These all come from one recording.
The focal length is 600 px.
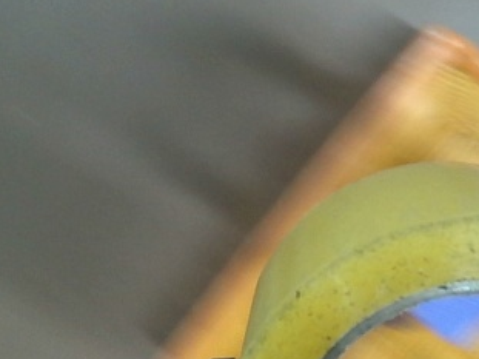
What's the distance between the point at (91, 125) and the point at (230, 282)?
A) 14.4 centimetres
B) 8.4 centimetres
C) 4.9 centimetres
A)
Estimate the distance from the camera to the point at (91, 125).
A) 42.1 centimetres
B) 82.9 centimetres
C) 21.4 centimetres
A)
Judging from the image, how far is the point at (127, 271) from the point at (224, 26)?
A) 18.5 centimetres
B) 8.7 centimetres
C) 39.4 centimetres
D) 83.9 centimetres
A)
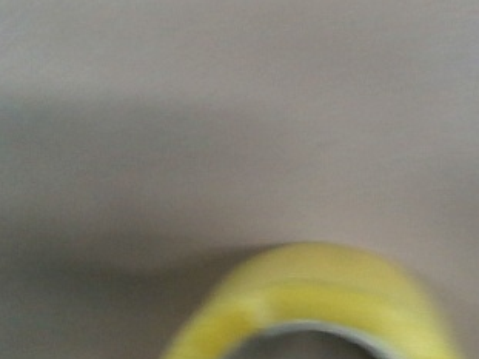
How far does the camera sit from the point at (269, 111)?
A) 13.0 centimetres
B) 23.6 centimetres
B)
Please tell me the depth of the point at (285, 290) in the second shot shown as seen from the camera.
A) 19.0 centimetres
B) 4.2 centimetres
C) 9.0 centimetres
A)
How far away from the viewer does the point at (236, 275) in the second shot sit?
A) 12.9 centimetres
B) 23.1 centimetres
B)
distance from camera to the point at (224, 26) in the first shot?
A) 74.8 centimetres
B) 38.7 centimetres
B)
